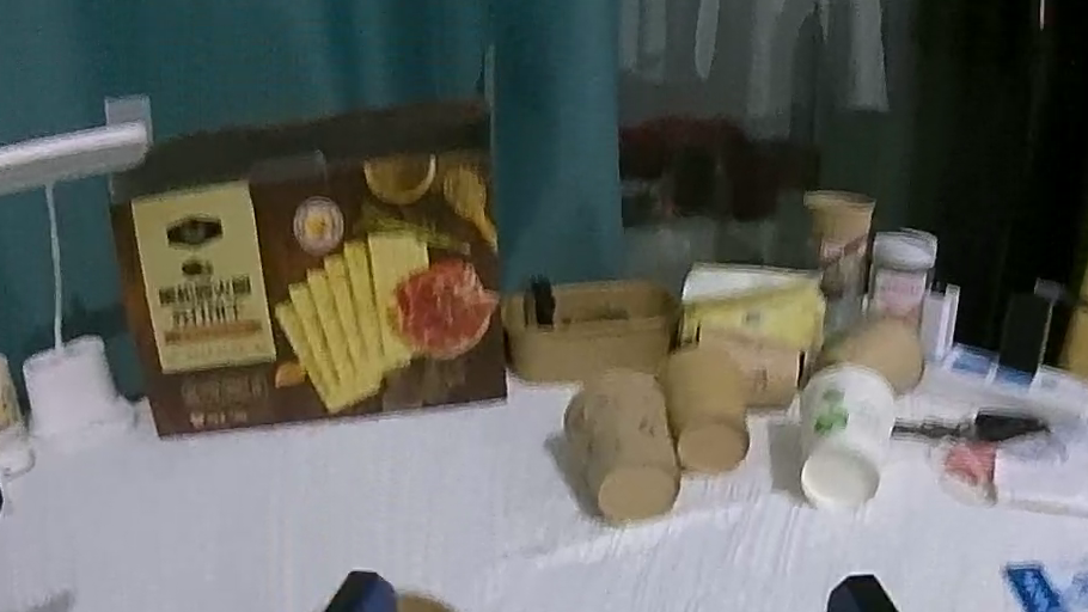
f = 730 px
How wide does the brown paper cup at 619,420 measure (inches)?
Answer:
2.6
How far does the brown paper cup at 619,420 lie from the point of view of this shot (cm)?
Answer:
48.4
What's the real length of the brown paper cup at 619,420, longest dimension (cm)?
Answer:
10.5
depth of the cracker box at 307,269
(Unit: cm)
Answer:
56.3
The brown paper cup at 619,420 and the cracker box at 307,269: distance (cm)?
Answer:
29.2
